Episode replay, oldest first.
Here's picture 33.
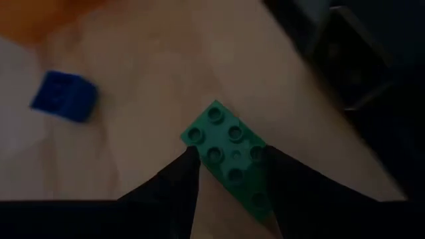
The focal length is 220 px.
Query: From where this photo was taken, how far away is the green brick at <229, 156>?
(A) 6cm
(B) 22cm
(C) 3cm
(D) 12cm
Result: (D) 12cm
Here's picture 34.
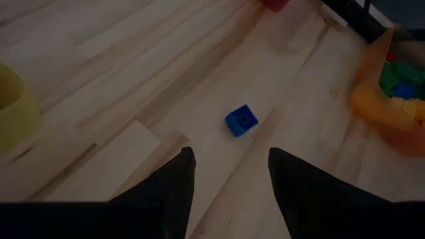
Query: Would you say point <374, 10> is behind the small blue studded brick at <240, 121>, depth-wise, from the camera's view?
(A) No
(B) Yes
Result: (B) Yes
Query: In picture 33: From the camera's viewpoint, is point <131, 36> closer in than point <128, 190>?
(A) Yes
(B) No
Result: (B) No
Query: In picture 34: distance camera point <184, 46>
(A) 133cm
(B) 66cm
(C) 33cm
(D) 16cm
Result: (C) 33cm
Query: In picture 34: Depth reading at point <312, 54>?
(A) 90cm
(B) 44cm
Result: (B) 44cm
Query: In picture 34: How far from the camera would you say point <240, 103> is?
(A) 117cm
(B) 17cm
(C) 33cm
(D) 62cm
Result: (C) 33cm
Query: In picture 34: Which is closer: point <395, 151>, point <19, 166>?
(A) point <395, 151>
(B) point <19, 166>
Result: (B) point <19, 166>
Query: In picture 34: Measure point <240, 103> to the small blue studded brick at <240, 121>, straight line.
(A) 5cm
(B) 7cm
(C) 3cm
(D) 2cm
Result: (A) 5cm
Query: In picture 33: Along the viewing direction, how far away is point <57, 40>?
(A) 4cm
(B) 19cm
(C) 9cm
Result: (B) 19cm
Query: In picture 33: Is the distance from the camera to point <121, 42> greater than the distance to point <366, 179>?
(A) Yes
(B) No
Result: (A) Yes
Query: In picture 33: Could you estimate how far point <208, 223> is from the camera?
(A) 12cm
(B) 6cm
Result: (A) 12cm
